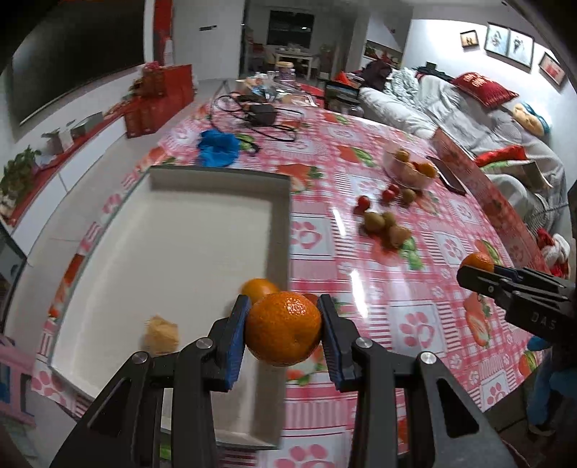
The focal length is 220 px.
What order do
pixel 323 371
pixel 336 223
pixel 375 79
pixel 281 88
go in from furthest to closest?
pixel 375 79 > pixel 281 88 > pixel 336 223 > pixel 323 371

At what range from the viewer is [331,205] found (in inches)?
11.78

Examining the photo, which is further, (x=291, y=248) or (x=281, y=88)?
(x=281, y=88)

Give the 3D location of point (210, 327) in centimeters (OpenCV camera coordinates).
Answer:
(-6.3, 7.0, 17.6)

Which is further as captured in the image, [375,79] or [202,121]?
[375,79]

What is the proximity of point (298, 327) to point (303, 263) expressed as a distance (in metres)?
0.15

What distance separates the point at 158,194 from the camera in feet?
0.90

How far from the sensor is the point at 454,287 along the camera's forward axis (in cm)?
23.2

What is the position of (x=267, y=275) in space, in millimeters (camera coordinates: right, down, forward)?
(-16, 29, 217)

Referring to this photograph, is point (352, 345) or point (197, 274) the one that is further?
point (197, 274)

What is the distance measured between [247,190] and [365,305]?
20.6cm

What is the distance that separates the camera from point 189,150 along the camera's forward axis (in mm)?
371

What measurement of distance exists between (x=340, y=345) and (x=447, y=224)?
372mm

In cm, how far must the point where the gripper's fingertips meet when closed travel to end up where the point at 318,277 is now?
10.1

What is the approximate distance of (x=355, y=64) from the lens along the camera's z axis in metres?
3.39

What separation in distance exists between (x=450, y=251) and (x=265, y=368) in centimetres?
31.1

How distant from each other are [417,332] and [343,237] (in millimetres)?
144

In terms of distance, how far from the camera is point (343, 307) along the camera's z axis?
0.673 feet

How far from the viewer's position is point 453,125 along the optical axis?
50.80 inches

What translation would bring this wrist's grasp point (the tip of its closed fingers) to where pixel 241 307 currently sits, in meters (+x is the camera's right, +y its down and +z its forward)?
(-0.020, -0.005, -0.027)

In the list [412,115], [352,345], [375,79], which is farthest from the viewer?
[375,79]

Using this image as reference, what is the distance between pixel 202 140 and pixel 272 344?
403 millimetres

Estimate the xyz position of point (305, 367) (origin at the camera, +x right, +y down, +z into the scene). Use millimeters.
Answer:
(19, 102, 166)

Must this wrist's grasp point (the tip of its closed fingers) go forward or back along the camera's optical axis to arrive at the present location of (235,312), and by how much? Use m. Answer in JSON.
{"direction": "back", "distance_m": 0.032}

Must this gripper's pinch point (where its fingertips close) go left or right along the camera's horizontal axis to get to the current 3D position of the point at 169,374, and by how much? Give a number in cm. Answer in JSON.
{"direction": "left", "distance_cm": 4.0}

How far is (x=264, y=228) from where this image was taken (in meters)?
0.26

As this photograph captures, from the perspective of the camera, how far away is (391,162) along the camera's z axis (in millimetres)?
356
